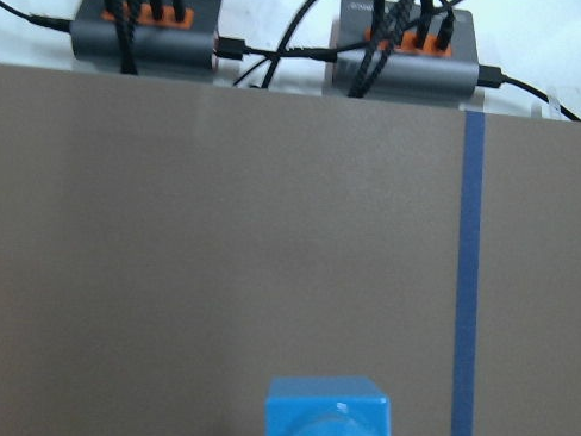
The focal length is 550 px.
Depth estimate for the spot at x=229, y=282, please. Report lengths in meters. 0.259 meters
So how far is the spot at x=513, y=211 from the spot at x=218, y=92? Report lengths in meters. 0.158 meters
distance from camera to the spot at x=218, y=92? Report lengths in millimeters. 276 millimeters
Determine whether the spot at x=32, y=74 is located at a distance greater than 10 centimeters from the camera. yes
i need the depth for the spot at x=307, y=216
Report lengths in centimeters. 26.7 centimeters
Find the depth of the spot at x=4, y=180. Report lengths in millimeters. 261 millimeters
